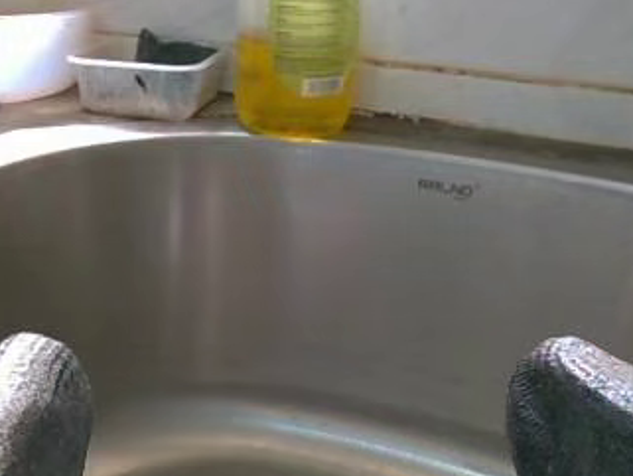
**Question:** Judge whether the surface at (x=194, y=465) lies more than 9 in away from the camera. Return a boolean.
**Answer:** True

**Question:** More than 10 in between the camera and the surface at (x=632, y=12)? Return a boolean.
**Answer:** True

**Question:** is the camera less than 11 in away from the surface at (x=499, y=147)
Return a boolean.
**Answer:** False

**Question:** Looking at this photo, what's the depth of the surface at (x=174, y=461) (inches)? Number only.
**Answer:** 18.5

**Question:** From the camera, how far is the surface at (x=497, y=99) (inches)? Number only.
**Answer:** 19.0

**Question:** Please tell me the depth of the surface at (x=103, y=153) as seen from the camera. (Unit: inches) Number only.
**Answer:** 17.0

**Question:** How far would I have to move to get from the surface at (x=499, y=147) to the surface at (x=174, y=461) in a straight line (inches)? Number only.
**Answer:** 10.4

